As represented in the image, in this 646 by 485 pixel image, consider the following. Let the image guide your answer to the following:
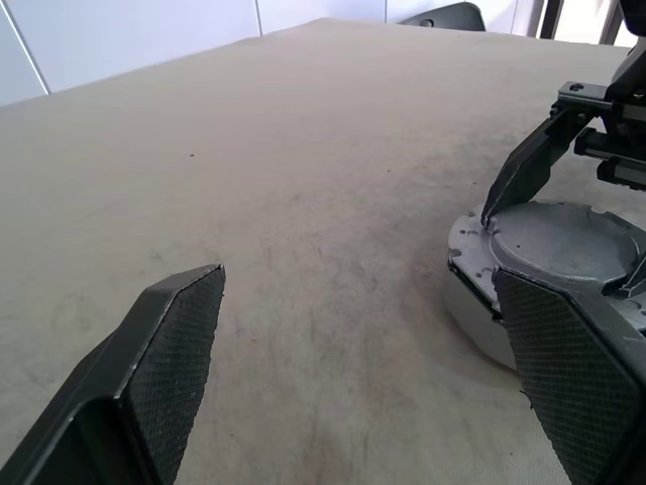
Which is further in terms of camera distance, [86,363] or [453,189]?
[453,189]

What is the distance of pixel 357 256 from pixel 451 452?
11.0cm

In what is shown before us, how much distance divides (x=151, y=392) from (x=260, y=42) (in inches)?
30.35

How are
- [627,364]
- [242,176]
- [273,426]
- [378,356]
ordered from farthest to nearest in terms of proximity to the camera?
[242,176] → [378,356] → [273,426] → [627,364]

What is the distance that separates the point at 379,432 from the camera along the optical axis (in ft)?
0.472

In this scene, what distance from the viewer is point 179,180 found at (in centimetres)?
30.7

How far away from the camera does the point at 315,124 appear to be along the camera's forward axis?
1.240 ft

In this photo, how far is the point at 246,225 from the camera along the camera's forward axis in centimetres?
25.2

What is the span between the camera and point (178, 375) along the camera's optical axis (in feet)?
0.245

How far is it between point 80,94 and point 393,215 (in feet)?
1.634

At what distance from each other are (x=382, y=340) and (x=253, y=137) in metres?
0.251

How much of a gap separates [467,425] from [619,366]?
0.095 meters

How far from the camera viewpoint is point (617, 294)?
5.74 inches

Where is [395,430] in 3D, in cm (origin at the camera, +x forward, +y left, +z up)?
(14.4, -2.6, -6.8)

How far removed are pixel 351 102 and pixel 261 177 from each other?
0.565ft

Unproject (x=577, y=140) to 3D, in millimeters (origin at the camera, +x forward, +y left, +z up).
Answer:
(202, -131, 53)

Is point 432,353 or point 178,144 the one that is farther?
point 178,144

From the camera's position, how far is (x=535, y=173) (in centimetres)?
19.6

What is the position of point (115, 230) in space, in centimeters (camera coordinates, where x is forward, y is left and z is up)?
(25.9, 13.7, 0.9)

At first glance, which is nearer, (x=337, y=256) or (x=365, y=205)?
(x=337, y=256)

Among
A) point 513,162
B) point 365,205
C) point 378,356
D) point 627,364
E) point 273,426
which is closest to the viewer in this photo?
point 627,364

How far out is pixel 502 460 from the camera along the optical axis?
0.439 feet

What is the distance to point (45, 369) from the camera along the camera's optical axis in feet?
0.577
